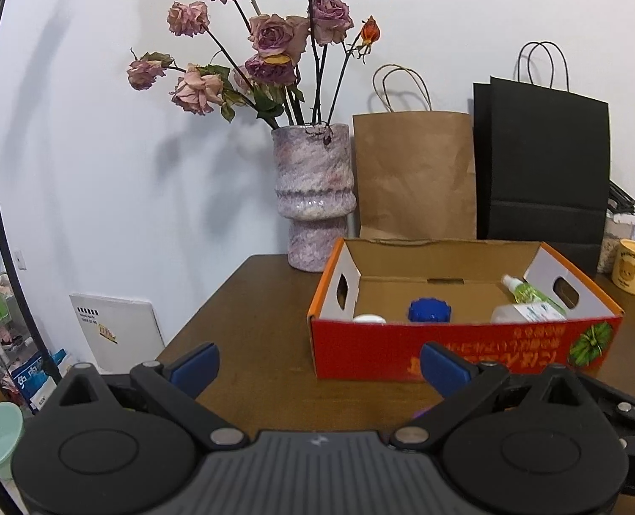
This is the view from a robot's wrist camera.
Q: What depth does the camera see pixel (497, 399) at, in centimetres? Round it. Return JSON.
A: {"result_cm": 8}
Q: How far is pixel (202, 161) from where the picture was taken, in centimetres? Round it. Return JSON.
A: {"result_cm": 62}
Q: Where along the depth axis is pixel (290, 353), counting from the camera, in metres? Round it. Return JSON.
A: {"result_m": 0.33}
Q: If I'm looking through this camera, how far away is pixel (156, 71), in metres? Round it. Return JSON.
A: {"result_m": 0.41}
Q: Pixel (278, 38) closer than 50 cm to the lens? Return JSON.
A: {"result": true}
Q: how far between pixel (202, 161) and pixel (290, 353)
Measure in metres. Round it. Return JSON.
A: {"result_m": 0.47}
